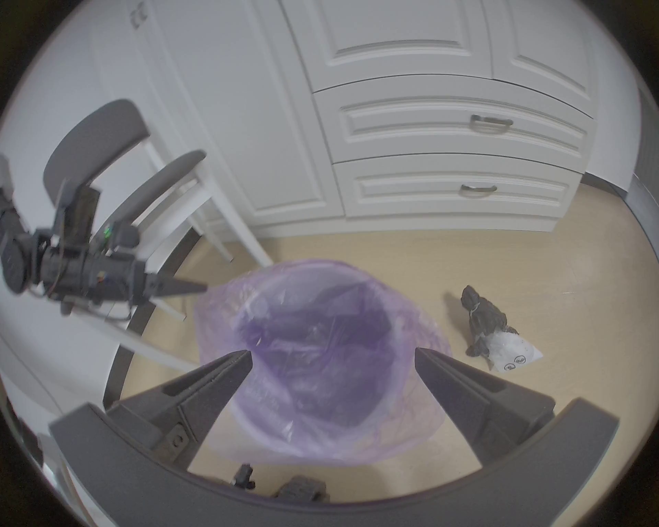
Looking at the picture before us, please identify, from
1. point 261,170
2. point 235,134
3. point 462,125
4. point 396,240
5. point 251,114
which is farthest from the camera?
point 396,240

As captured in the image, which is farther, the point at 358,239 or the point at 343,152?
the point at 358,239

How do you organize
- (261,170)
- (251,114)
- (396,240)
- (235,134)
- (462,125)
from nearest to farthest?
(462,125)
(251,114)
(235,134)
(261,170)
(396,240)

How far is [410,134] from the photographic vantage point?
0.33m

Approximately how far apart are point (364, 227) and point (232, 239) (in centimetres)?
64.5

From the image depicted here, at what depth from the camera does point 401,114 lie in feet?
0.99

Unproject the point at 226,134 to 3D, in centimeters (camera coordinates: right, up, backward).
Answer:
(-29.7, 37.3, -39.8)

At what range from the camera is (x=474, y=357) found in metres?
0.29

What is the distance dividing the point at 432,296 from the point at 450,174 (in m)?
0.32

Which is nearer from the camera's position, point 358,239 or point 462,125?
point 462,125

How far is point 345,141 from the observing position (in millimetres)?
382

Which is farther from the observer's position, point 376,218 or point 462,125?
point 376,218

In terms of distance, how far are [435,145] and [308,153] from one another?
0.32 metres

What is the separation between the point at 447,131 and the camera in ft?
0.97

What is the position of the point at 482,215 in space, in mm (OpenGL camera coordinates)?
(483, 151, -442)

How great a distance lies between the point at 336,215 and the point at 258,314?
0.42 meters

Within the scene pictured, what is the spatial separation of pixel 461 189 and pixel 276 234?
0.68m

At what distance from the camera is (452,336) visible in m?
0.34

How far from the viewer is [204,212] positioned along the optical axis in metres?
0.68

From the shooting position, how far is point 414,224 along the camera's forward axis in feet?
1.78

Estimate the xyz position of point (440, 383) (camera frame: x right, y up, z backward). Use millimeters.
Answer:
(51, -55, -64)

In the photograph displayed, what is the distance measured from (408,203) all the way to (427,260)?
0.573 feet

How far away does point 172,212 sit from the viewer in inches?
9.49
